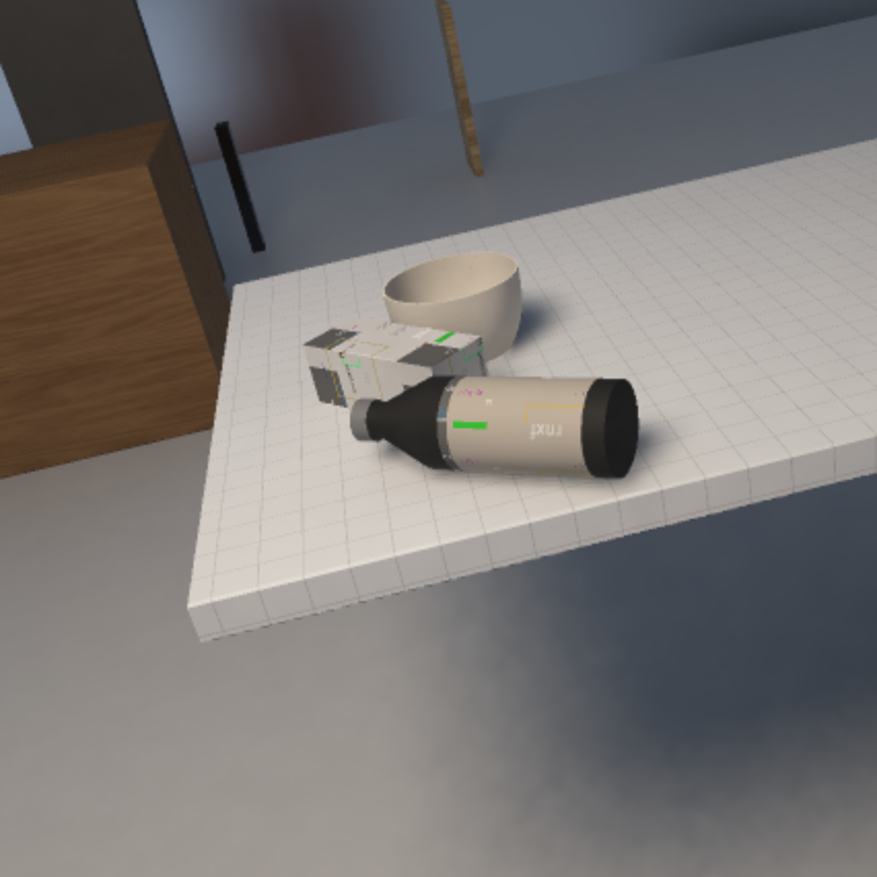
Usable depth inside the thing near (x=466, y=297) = 6 cm
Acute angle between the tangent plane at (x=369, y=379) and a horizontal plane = 90°
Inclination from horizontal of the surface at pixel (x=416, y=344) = 0°
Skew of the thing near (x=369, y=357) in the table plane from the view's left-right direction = 43°
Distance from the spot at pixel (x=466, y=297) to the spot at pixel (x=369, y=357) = 9 cm
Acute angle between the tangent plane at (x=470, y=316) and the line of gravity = 4°
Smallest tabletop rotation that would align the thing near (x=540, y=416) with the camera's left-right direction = 27°
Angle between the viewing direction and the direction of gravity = 64°
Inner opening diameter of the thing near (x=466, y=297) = 11 cm
